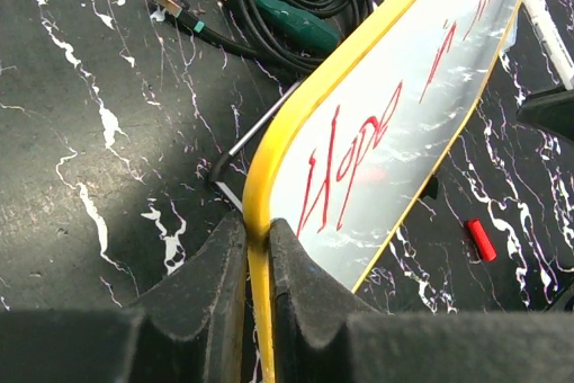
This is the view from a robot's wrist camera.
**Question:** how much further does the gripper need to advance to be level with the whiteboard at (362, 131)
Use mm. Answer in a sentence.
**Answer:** For the fingertips to be even with the whiteboard at (362, 131), the arm must advance 40 millimeters.

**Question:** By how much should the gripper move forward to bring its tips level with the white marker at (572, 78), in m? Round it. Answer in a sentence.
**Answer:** Ignoring sideways offset, the white marker at (572, 78) is ahead of the fingertips along the gripper's pointing direction by 0.17 meters.

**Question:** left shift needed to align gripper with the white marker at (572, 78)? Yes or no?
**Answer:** no

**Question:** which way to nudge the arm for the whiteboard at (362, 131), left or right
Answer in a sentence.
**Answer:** In this image, the whiteboard at (362, 131) sits on the gripper's right.

